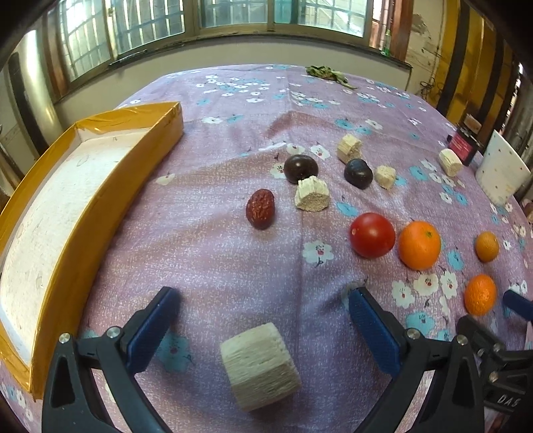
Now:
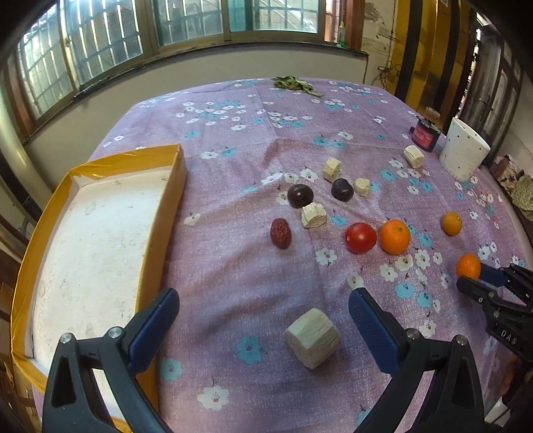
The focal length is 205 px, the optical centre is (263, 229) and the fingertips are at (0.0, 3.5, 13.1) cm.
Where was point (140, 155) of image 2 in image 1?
[139, 112]
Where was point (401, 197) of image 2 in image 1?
[432, 201]
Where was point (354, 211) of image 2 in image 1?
[370, 201]
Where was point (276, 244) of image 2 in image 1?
[251, 221]
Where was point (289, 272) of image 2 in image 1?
[258, 262]
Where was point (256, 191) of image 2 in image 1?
[246, 156]
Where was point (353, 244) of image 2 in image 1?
[360, 242]
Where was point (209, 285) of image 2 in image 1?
[154, 256]
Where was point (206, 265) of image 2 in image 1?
[158, 232]
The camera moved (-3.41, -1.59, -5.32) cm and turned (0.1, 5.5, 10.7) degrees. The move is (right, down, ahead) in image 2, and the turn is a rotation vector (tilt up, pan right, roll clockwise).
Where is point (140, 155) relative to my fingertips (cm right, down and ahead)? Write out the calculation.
In image 1: (139, 112)
Lens distortion: too large to triangulate
Estimated depth ≈ 23.7 cm
Right of the camera ≈ -17.3 cm
Down from the camera ≈ -10.4 cm
From the fingertips = (right, down, depth) − fingertips = (-17.3, -10.4, 23.7) − (0.0, 3.5, 13.1) = (-17.3, -13.9, 10.6) cm
Would closing now pinch that exact spot? no
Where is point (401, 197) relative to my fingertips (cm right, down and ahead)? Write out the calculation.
In image 1: (432, 201)
Lens distortion: too large to triangulate
Estimated depth ≈ 22.7 cm
Right of the camera ≈ 18.6 cm
Down from the camera ≈ -4.3 cm
From the fingertips = (right, down, depth) − fingertips = (18.6, -4.3, 22.7) − (0.0, 3.5, 13.1) = (18.6, -7.8, 9.6) cm
Would closing now pinch that exact spot? no
